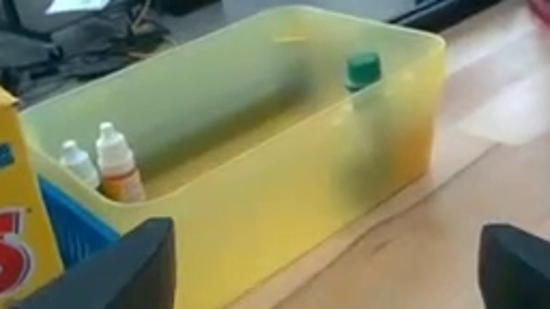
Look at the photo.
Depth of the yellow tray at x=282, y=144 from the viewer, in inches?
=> 11.0 inches.
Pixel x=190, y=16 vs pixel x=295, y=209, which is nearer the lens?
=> Pixel x=295, y=209.
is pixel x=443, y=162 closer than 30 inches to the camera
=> Yep.
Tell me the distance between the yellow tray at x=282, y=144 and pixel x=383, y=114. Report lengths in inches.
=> 2.4 inches.
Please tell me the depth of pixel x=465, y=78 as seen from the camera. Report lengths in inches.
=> 17.8 inches.
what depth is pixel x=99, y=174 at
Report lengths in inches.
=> 13.5 inches.
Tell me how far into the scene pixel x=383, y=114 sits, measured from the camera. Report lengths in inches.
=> 12.5 inches.
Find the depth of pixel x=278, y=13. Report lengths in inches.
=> 16.1 inches.
